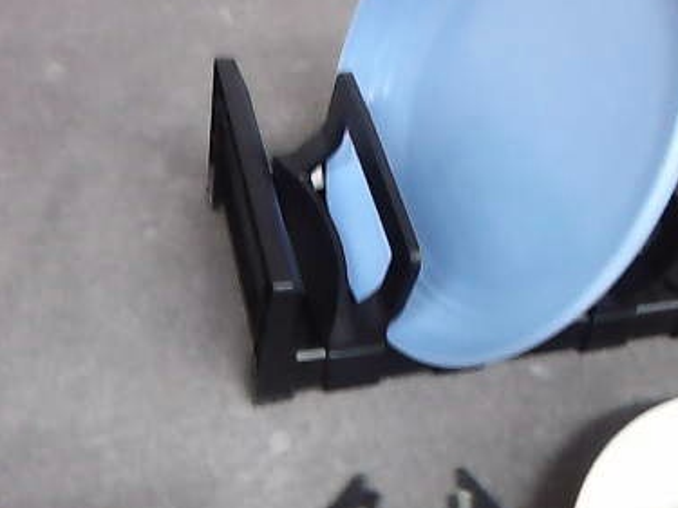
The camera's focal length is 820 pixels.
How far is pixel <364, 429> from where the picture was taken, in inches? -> About 13.3 inches.
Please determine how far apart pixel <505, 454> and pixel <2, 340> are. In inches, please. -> About 8.3 inches.
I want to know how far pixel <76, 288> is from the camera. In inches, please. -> About 14.2 inches.
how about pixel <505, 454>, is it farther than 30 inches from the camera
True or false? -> False.
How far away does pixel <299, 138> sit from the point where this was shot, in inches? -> About 17.4 inches.
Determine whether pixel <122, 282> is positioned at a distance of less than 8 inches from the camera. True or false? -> False.
